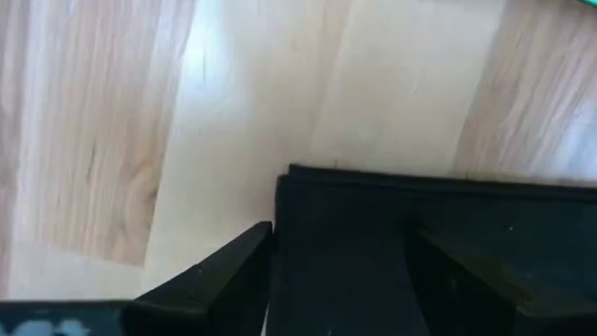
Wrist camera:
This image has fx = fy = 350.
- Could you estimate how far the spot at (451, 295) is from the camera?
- Looks like 76 millimeters.
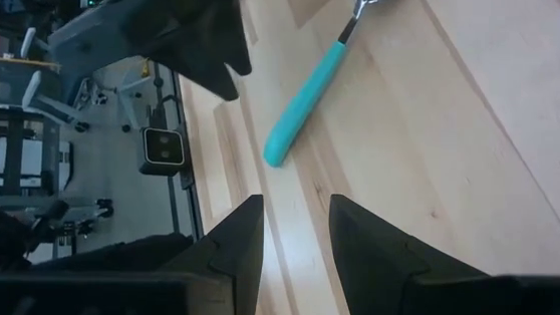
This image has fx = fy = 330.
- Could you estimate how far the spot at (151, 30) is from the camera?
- Looks like 152 millimeters.
